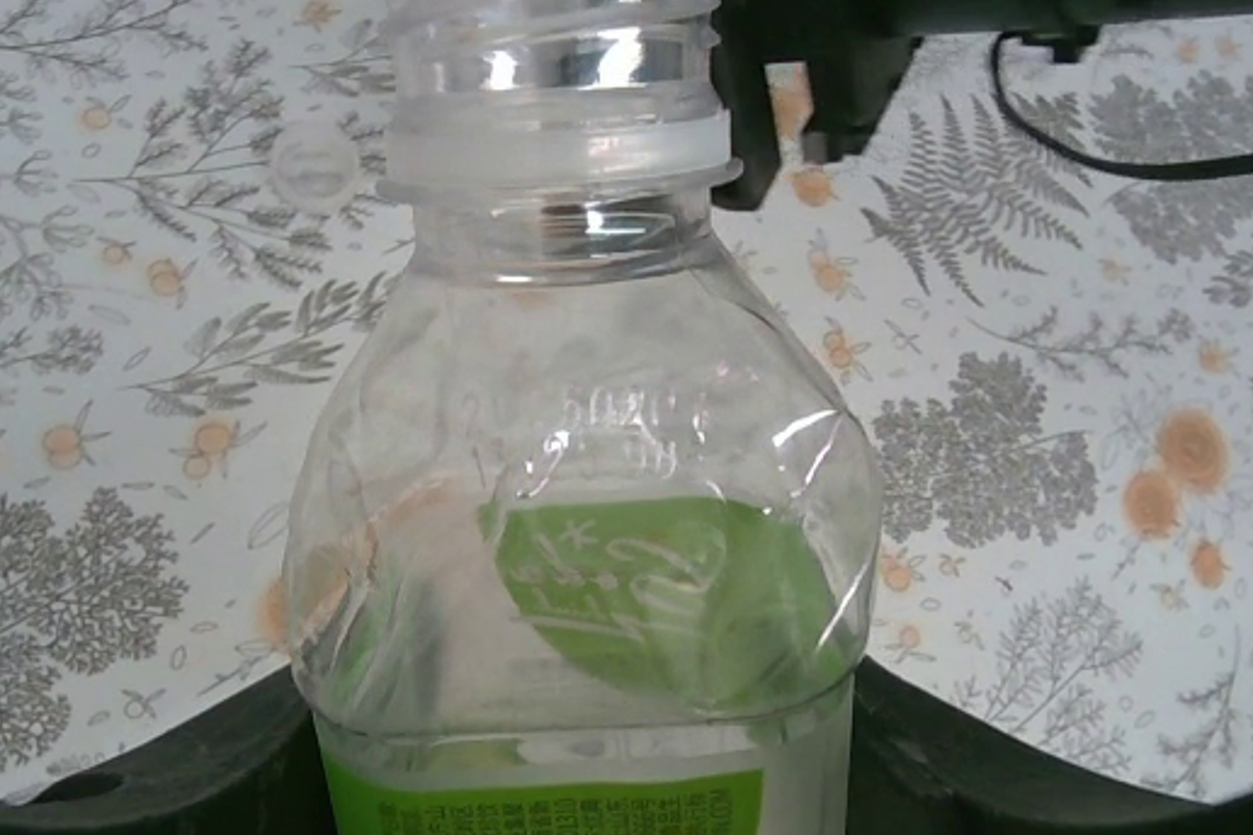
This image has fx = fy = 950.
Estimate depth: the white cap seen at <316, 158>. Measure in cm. 36.6 centimetres
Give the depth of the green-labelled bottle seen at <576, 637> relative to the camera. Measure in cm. 7.8 centimetres
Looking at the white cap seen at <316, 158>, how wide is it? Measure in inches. 1.4 inches
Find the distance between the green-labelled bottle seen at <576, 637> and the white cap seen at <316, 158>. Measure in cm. 33.7 centimetres
